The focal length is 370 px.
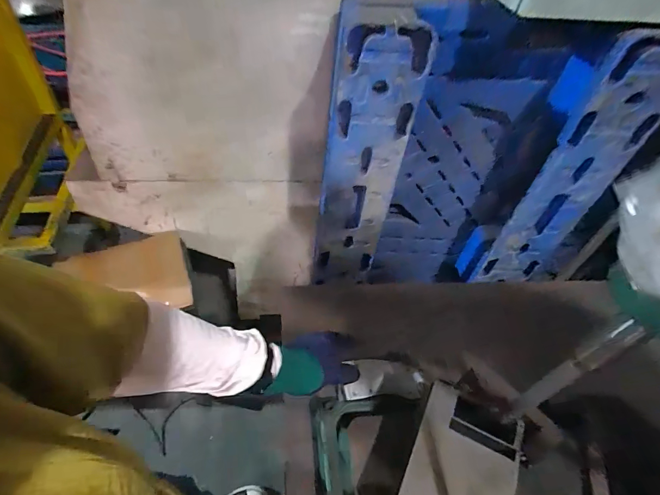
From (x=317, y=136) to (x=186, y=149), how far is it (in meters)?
0.32

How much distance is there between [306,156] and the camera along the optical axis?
90.5cm

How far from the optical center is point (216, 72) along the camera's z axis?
0.74 metres

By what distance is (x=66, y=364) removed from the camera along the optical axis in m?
0.25

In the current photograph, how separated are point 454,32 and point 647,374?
591mm

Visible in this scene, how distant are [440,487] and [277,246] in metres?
0.86

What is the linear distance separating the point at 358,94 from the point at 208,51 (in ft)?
1.00

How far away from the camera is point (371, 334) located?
2.607ft

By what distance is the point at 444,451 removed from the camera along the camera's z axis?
0.44 m

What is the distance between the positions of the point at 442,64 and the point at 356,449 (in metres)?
0.66

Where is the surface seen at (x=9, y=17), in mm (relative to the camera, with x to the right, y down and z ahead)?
(-930, -662, 1025)

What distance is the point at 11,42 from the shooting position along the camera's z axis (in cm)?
100.3

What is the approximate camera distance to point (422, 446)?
44.4 centimetres

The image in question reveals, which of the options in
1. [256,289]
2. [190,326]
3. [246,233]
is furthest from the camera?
[256,289]

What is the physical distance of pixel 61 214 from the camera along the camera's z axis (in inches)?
58.99

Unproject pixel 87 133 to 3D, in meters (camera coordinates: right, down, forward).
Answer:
(-0.564, -0.262, 0.820)

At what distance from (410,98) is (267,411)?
107.7 centimetres

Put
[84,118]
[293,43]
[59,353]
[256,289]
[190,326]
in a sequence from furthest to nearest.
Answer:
[256,289], [84,118], [293,43], [190,326], [59,353]

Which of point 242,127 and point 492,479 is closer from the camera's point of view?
point 492,479

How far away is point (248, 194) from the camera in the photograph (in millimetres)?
995

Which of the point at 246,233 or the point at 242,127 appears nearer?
the point at 242,127

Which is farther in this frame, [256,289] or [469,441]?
[256,289]

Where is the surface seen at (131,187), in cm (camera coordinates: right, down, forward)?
(-52.1, -15.5, 92.9)
